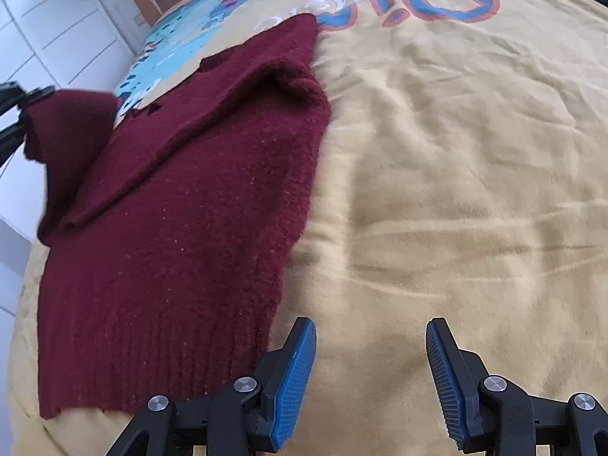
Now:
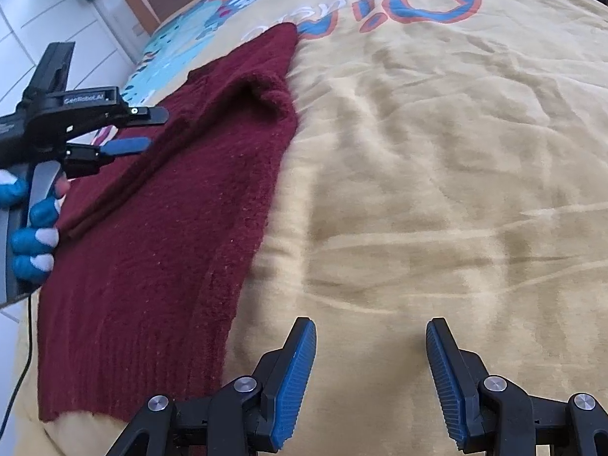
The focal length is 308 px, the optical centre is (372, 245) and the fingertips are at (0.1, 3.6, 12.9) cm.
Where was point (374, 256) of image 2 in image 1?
[420, 242]
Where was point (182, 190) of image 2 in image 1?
[204, 175]
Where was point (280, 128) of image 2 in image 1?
[315, 115]
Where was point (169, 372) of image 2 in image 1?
[198, 364]
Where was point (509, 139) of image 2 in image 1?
[539, 137]
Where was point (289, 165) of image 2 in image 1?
[326, 151]
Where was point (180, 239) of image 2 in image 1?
[206, 225]
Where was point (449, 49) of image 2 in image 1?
[475, 49]
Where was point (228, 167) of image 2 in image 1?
[258, 152]
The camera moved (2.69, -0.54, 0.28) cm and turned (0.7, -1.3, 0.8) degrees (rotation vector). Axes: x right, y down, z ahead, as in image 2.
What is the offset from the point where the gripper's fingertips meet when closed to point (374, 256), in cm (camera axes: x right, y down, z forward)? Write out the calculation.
Same point in image 1: (420, 242)
Lens distortion: small
With the camera's turn undone = (420, 242) rotated by (-0.7, 1.3, -0.8) degrees = (427, 245)
Parallax in x = 427 - 374 = 53 px
Pixels from centre = 427 - 372 = 55 px
Depth = (focal length × move right - pixels from centre × move ahead) / parallax = (308 × 2.69 - 55 × 0.28) / 53 = (828.52 - 15.4) / 53 = 813.12 / 53 = 15.3 cm
Right of the camera = (x - centre x) × depth / focal length = (374 - 372) × 15.3 / 308 = 0.1 cm
Down from the camera = (y - centre y) × depth / focal length = (256 - 245) × 15.3 / 308 = 0.5 cm
From the fingertips = (right, down, depth) - fingertips = (0.1, 0.5, 15.3) - (0.1, 3.6, 12.9) = (0.0, -3.1, 2.4) cm
Between the fingers? no
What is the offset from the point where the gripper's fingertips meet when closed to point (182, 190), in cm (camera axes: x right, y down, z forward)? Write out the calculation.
Same point in image 1: (204, 175)
Lens distortion: too large to triangulate
Depth by eye ≈ 21.2 cm
Right of the camera ≈ -15.4 cm
Down from the camera ≈ -4.5 cm
From the fingertips = (right, down, depth) - fingertips = (-15.4, -4.5, 21.2) - (0.1, 3.6, 12.9) = (-15.5, -8.1, 8.3) cm
Between the fingers? no
